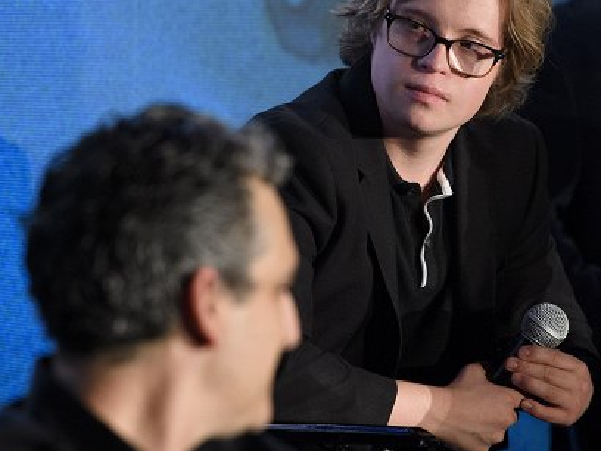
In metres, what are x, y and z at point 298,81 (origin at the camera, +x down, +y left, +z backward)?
(-0.37, 0.01, -7.06)

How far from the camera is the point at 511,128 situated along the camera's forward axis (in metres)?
5.96

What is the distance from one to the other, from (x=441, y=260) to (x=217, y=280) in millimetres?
2979

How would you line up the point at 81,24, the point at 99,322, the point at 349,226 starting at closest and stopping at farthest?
the point at 99,322, the point at 349,226, the point at 81,24

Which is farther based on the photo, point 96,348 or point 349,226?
point 349,226

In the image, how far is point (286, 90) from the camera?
23.1 feet

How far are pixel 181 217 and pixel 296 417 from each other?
7.95 feet

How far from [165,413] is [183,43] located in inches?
163

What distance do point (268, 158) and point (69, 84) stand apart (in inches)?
153

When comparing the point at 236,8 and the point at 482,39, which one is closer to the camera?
the point at 482,39

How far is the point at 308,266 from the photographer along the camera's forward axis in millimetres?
5043

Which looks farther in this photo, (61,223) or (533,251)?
(533,251)

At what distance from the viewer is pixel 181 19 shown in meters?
6.75

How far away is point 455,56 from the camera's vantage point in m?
5.26

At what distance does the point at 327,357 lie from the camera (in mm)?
4964

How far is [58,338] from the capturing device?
105 inches

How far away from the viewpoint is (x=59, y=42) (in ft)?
21.4

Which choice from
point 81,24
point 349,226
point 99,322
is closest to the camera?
point 99,322

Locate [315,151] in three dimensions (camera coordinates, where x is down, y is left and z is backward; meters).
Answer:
(-0.14, -0.03, -5.16)

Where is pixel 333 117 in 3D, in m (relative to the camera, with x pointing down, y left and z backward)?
(-0.21, -0.06, -5.35)

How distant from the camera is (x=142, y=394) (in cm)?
265

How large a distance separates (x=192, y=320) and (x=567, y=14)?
4788 millimetres

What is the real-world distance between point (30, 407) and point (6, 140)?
12.6 ft
